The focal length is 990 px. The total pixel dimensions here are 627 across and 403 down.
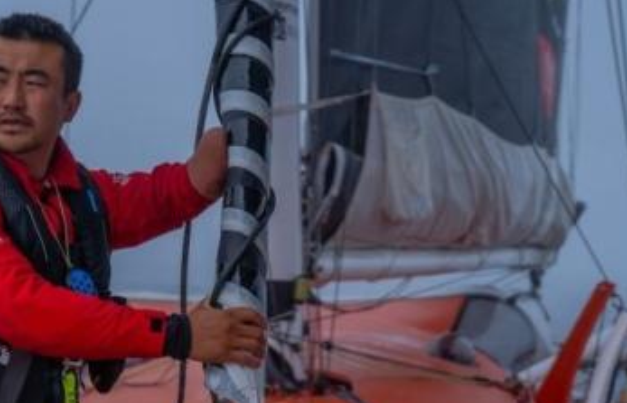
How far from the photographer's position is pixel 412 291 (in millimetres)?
6319

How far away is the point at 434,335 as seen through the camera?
694 cm

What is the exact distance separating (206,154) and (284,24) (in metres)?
1.80

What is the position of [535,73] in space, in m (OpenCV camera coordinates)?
(1.52, -0.88, 6.89)

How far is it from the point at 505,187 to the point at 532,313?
2640mm

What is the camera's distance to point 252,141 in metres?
1.90

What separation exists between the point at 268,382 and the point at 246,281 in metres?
2.75

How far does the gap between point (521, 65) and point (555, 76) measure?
1.16 m

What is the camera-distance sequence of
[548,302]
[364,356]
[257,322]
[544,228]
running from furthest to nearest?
1. [548,302]
2. [544,228]
3. [364,356]
4. [257,322]

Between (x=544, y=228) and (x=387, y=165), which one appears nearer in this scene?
(x=387, y=165)

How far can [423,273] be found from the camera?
554 cm

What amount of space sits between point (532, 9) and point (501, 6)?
0.57 meters

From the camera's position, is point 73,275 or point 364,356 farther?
point 364,356

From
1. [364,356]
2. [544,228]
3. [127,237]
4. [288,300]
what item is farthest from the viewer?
[544,228]

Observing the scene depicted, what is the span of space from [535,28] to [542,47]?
0.33m

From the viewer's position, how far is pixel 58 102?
5.94 feet

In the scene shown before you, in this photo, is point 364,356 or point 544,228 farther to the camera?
point 544,228

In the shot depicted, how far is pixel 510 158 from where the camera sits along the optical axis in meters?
5.71

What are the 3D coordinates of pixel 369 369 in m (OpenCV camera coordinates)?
(0.29, 0.89, 5.31)

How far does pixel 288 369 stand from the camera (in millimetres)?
4499

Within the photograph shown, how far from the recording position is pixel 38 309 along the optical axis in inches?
59.6

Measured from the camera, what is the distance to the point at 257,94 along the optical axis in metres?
1.93

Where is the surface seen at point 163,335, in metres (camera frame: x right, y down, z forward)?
(-0.24, 0.21, 1.58)
